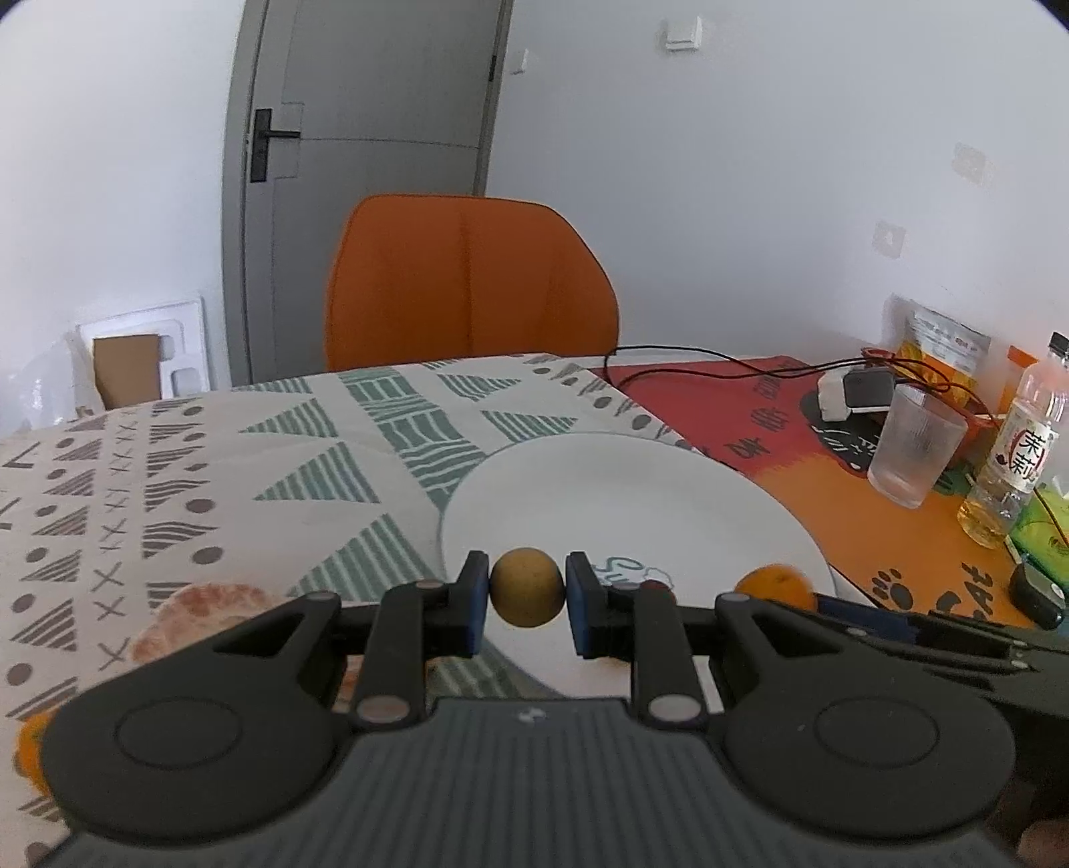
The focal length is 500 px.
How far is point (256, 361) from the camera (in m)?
1.44
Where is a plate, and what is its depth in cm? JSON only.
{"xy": [622, 493], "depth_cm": 30.4}
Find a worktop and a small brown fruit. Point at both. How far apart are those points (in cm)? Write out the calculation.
Worktop: pixel (200, 467), depth ≈ 28.3 cm
Small brown fruit: pixel (526, 586), depth ≈ 12.8 cm
Difference in the image plane ≈ 22.4 cm
Depth difference = 28.3 - 12.8 = 15.5 cm
Straight-line distance = sqrt(difference in the image plane^2 + depth difference^2) = sqrt(22.4^2 + 15.5^2) = 27.2 cm
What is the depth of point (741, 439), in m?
0.45
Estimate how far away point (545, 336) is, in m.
0.79
